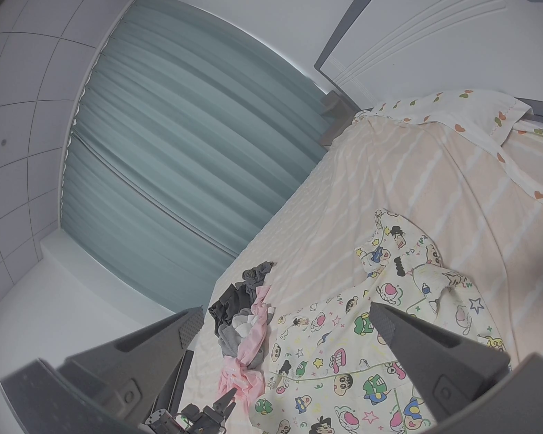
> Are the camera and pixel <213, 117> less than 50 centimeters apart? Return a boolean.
False
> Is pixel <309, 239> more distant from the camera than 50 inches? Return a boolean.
False
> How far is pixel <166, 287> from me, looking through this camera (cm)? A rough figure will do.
Roughly 208 centimeters.
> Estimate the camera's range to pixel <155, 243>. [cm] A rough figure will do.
Roughly 181 centimeters.
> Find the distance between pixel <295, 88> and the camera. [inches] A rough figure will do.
Roughly 50 inches.
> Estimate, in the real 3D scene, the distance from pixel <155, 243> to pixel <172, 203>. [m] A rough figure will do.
Roughly 0.58 meters.
